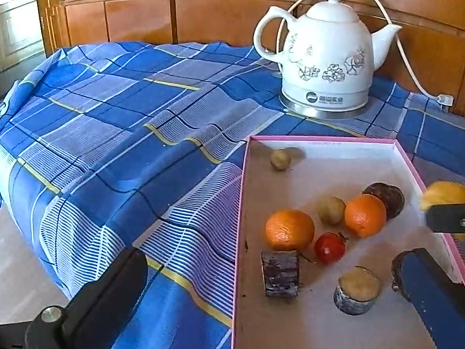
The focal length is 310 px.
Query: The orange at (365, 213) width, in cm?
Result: Approx. 4.0 cm.
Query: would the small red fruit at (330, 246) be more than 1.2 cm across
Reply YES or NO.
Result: YES.
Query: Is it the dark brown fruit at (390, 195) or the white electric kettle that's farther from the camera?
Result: The white electric kettle.
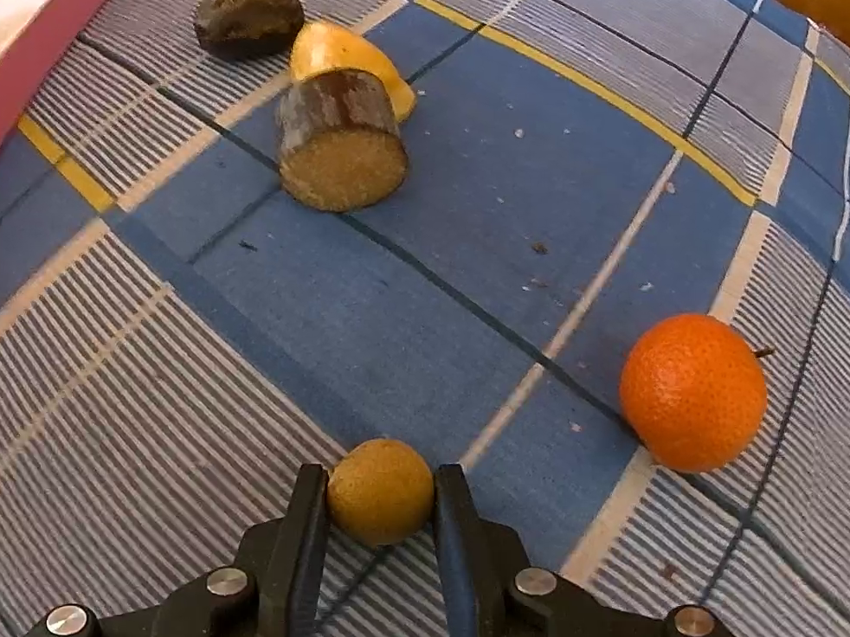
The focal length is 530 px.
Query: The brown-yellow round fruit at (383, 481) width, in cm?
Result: Approx. 2.2 cm.
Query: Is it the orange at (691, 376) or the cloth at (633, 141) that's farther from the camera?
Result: The cloth.
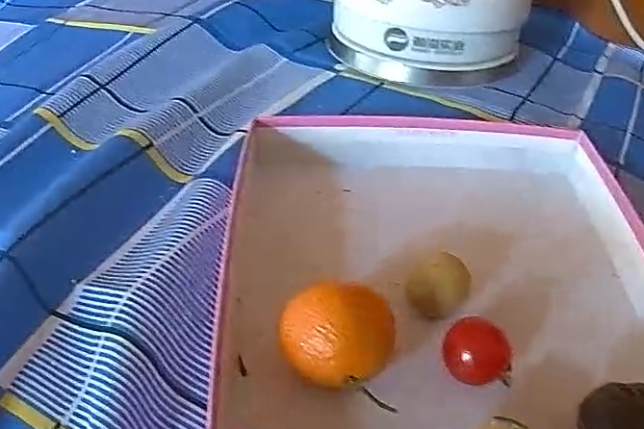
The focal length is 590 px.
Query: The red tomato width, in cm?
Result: Approx. 2.5 cm.
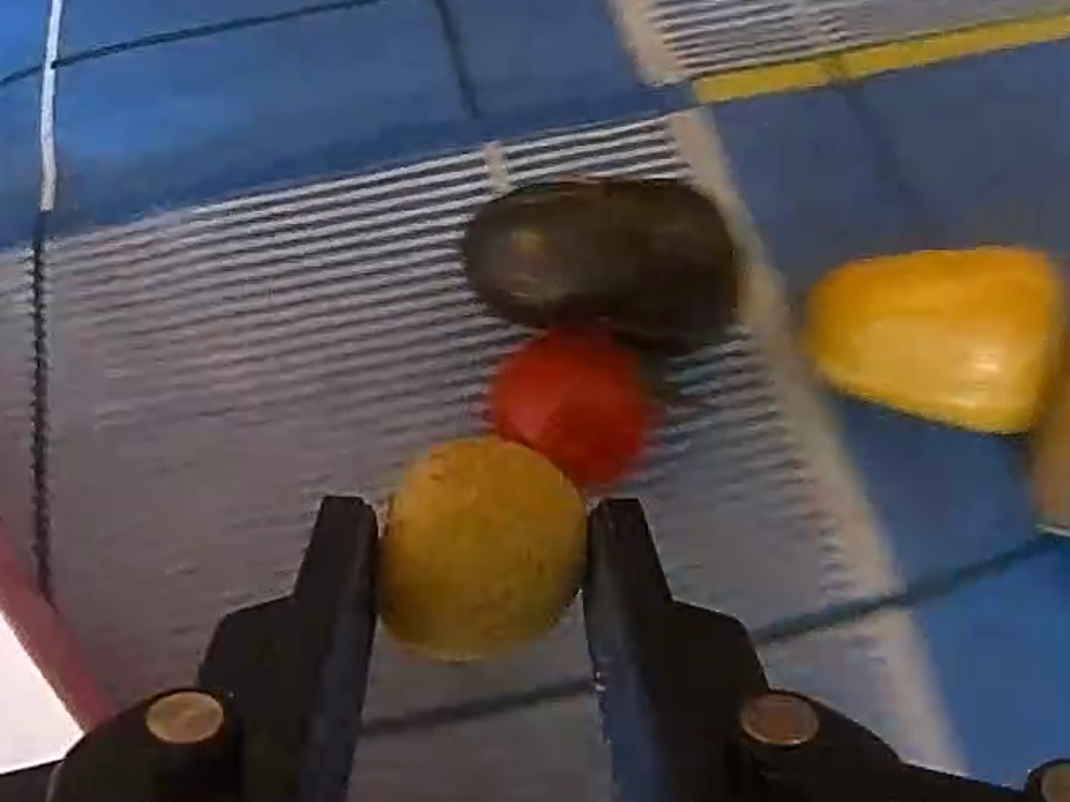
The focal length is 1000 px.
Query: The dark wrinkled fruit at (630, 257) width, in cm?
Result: Approx. 2.2 cm.
